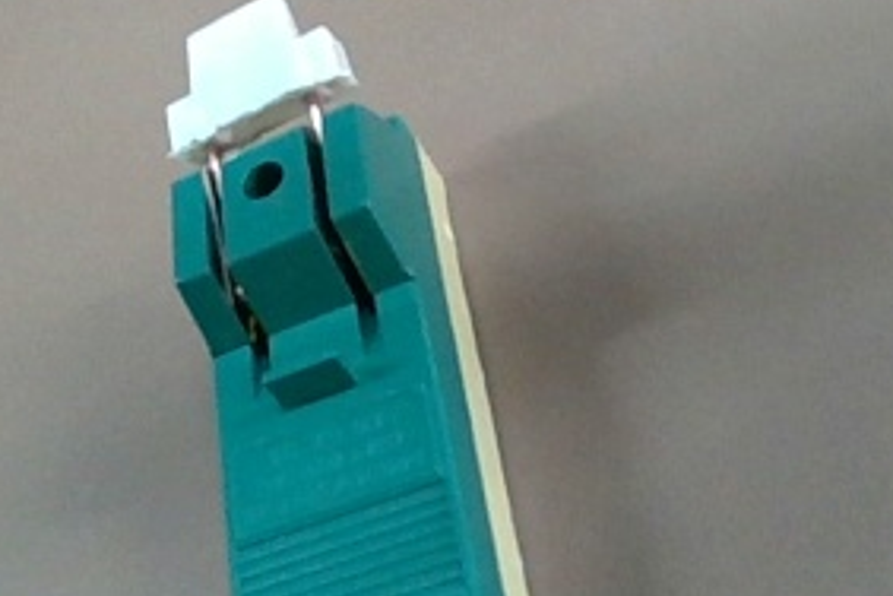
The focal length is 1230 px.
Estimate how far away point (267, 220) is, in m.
0.221
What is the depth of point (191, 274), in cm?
22.3
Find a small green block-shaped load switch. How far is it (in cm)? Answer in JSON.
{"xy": [372, 531], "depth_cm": 19.8}
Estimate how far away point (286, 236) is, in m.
0.217
